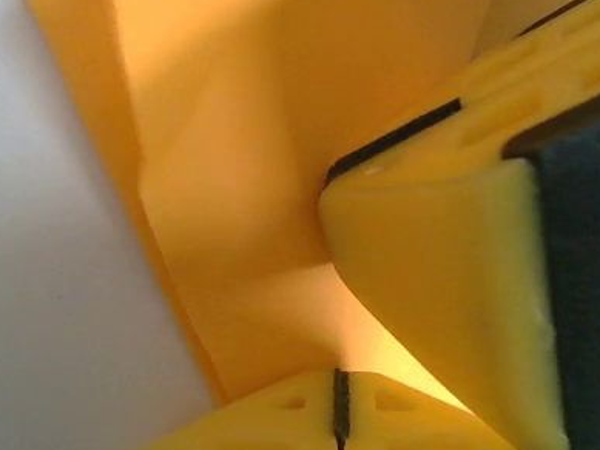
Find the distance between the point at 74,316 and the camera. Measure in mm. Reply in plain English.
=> Seen from the camera, the point at 74,316 lies at a depth of 80 millimetres.
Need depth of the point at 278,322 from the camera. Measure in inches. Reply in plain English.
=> The point at 278,322 is at a depth of 3.6 inches.
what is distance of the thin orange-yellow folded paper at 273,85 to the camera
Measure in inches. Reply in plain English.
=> The thin orange-yellow folded paper at 273,85 sits 3.4 inches from the camera.
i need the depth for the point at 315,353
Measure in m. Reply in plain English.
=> The camera sees the point at 315,353 at a depth of 0.095 metres.
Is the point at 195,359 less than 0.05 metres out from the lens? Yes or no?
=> No
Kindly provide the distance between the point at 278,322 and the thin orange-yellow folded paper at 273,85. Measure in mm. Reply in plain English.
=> The distance separating the point at 278,322 and the thin orange-yellow folded paper at 273,85 is roughly 35 millimetres.
